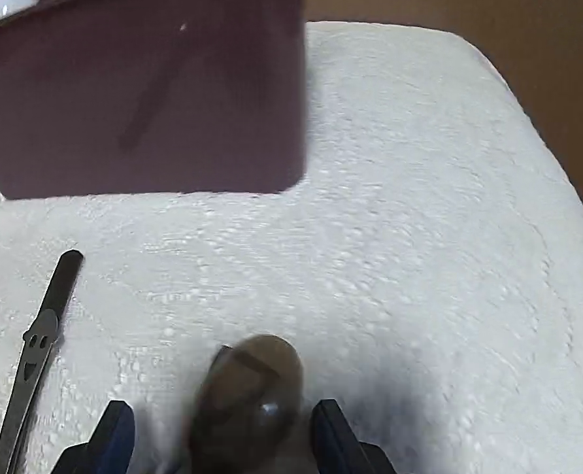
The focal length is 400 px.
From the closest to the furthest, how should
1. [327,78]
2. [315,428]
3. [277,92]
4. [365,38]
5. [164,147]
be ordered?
[315,428] < [277,92] < [164,147] < [327,78] < [365,38]

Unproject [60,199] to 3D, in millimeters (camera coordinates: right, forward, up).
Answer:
(-122, 191, 24)

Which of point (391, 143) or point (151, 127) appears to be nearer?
point (151, 127)

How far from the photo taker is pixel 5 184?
0.184 m

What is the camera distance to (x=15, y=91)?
13.7 cm

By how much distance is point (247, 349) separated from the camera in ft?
0.441

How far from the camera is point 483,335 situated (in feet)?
0.450

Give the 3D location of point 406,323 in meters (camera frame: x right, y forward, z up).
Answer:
(0.043, 0.141, -0.030)

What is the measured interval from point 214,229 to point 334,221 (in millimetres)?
51

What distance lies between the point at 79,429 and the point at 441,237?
162mm

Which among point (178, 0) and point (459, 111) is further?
point (459, 111)

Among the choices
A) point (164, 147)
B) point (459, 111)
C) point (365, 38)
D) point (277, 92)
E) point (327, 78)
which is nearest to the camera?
point (277, 92)

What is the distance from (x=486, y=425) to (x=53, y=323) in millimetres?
168

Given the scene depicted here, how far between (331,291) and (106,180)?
0.394ft

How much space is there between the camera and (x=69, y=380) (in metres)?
0.127

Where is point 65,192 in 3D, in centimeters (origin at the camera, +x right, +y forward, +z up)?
(-11.8, 19.0, 2.8)

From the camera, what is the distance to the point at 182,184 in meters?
0.183

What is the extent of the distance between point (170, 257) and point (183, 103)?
6.4 centimetres

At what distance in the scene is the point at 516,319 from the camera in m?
0.141

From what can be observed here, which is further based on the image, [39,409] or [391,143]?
[391,143]

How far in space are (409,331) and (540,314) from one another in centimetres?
6.1

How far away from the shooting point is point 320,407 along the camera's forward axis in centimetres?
10.7

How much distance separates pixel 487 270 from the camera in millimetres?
155
